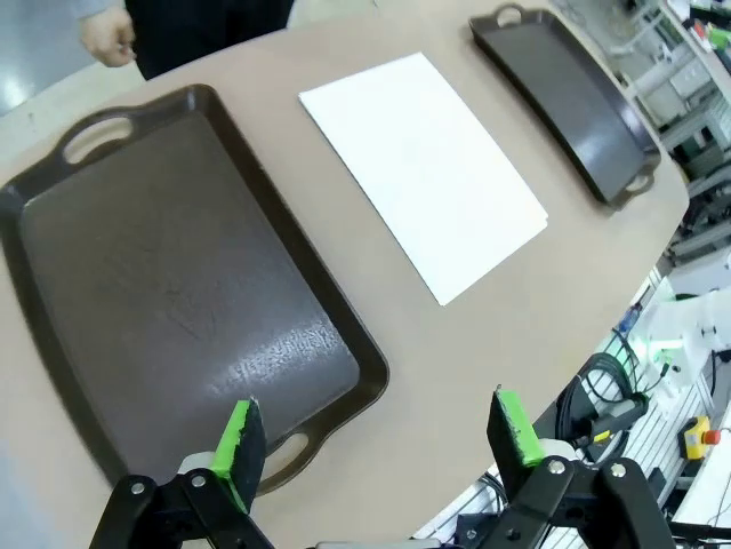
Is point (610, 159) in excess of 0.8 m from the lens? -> no
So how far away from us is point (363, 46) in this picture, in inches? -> 20.3
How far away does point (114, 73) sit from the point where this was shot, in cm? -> 133.5
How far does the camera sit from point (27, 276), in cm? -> 31.9
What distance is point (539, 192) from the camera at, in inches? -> 21.3
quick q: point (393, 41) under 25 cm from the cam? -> no
